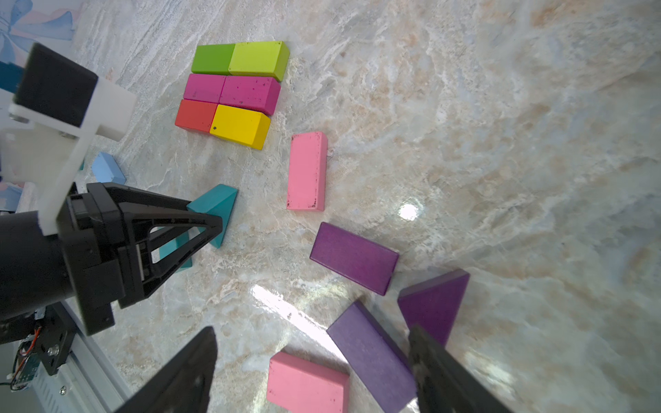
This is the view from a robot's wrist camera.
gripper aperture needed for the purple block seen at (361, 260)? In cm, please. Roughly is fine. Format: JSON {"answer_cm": 3}
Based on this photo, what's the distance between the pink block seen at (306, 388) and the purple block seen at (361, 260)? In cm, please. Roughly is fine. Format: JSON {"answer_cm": 9}
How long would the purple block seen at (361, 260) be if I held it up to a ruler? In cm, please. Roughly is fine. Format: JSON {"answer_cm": 6}
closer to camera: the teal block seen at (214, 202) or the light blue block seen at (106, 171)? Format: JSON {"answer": "teal block"}
